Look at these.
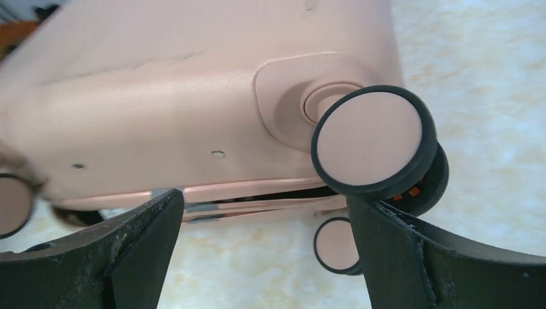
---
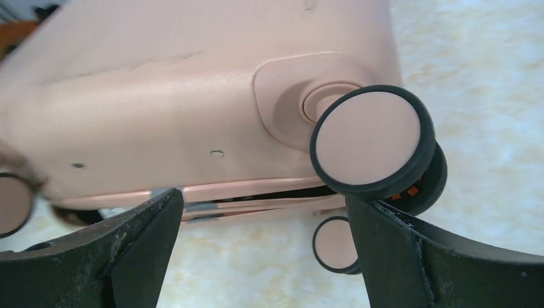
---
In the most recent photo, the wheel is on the right.
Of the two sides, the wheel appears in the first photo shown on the right.
